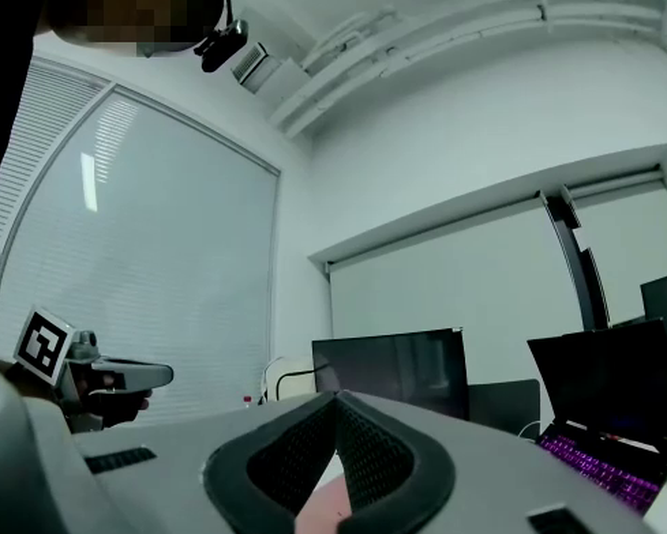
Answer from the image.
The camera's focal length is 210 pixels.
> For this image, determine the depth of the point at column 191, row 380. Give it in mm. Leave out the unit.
636
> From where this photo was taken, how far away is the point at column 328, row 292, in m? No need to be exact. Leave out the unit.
1.42
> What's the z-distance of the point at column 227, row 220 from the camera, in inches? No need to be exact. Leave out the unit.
39
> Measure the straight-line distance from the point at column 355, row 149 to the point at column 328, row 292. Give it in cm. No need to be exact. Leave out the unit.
104
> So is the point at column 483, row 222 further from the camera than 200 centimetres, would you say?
no
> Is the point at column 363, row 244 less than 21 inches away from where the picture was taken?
no
